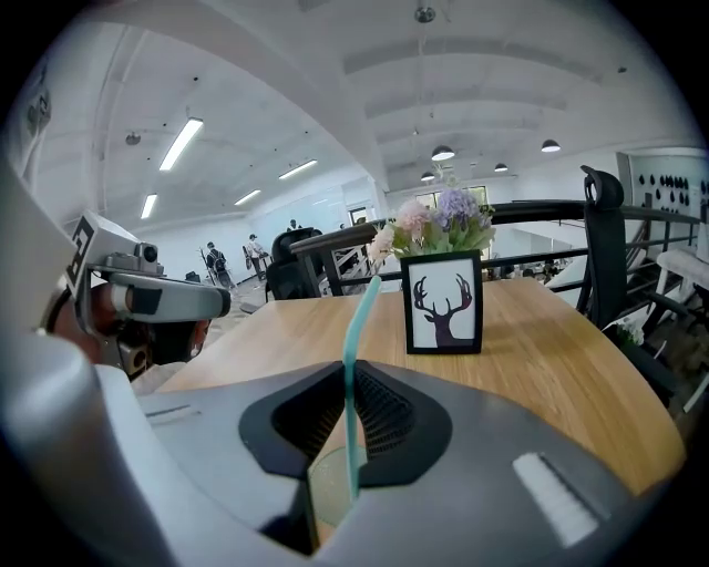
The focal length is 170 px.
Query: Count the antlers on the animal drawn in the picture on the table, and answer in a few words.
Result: two antlers
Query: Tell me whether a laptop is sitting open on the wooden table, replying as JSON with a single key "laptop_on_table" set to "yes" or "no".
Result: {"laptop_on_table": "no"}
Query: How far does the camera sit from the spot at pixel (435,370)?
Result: Around 11.0 in.
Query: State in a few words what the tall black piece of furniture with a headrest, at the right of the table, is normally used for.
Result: sitting on
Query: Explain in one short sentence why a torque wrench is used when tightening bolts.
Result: It lets you tighten a bolt to a set torque, so it is neither too loose nor too tight.
